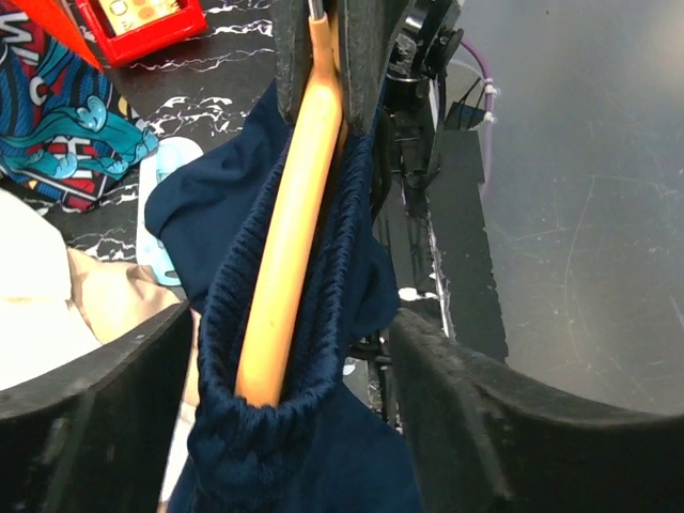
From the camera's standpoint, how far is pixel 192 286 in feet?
1.374

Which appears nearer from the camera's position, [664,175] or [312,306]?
[312,306]

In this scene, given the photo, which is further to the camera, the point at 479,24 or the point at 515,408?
the point at 479,24

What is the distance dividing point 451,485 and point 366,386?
1.123ft

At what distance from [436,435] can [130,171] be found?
47.4 centimetres

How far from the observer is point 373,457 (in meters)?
0.385

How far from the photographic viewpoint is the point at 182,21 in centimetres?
50.5

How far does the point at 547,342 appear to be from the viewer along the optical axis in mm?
448

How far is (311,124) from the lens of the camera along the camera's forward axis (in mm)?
116

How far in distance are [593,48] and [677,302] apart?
30.1 cm

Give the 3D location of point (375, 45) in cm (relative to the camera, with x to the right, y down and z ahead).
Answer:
(0.8, -5.5, 12.1)

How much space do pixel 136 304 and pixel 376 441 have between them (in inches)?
9.54

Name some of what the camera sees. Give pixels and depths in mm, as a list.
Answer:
- waistband (262, 430): 95 mm

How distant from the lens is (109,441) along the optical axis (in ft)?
0.262

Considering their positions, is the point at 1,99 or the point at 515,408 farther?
the point at 1,99

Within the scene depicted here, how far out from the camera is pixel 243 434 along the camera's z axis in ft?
0.310

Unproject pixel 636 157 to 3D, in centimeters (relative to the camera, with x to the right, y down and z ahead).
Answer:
(30.9, -10.4, 51.7)

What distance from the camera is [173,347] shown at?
124 millimetres
